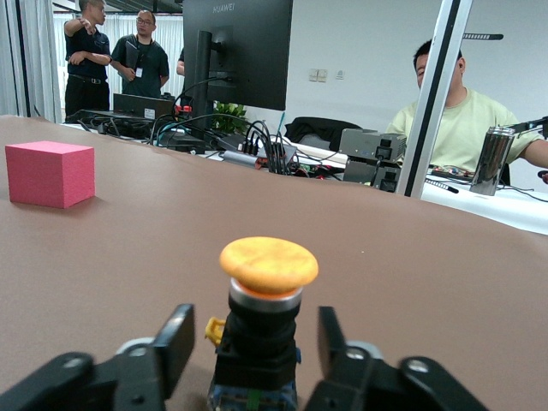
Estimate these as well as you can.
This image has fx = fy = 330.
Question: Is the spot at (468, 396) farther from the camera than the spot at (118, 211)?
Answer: no

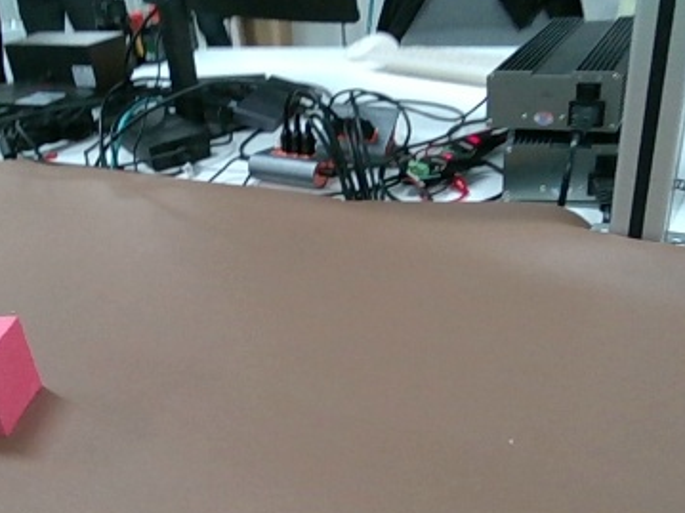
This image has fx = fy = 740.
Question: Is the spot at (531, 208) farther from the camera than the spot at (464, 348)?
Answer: yes

